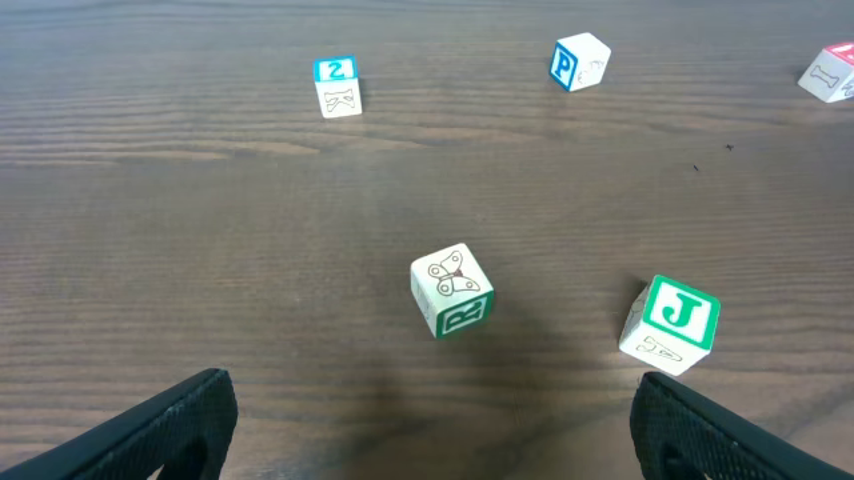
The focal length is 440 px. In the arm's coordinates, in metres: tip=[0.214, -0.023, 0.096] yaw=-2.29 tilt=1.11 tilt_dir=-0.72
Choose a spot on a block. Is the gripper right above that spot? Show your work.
Block: at (451, 287)
Spot straight below the gripper: (424, 477)
Offset right in the image: about 0.011 m
Offset up in the image: about 0.074 m
Image right, in the arm's axes = (cos(yaw), sin(yaw)) = (cos(-2.29), sin(-2.29)) = (-0.659, -0.752)
Image up, in the arm's axes = (-sin(yaw), cos(yaw)) = (0.752, -0.659)
Move = offset right * image right + offset up * image up = 0.011 * (-0.659, -0.752) + 0.074 * (0.752, -0.659) = (0.048, -0.057) m
New position = tip + move = (0.214, -0.023) + (0.048, -0.057) = (0.262, -0.080) m
Length of the move = sqrt(0.048^2 + (-0.057)^2) = 0.075 m
Lined up (within 0.02 m)? 0.075 >= 0.02, so no
